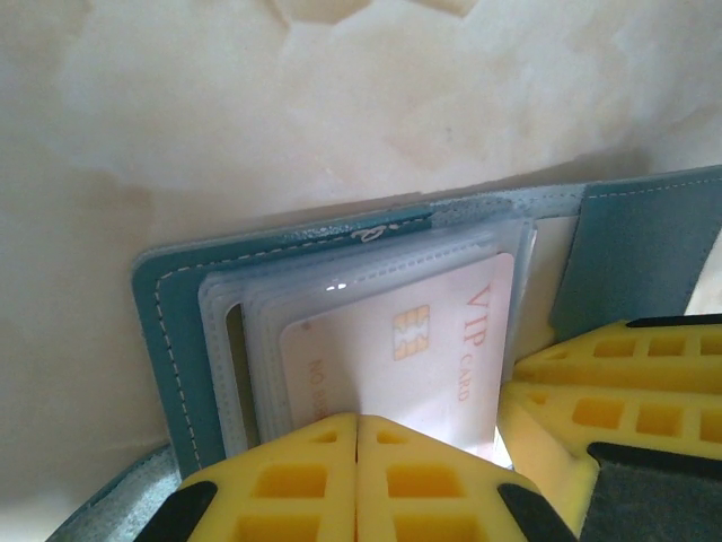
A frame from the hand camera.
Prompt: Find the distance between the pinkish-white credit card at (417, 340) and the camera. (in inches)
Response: Around 3.6 inches.

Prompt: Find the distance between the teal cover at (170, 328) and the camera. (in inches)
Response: Around 2.9 inches.

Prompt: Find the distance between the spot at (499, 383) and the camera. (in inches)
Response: Around 4.4 inches.

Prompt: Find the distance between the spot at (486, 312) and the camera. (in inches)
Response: Around 3.9 inches.

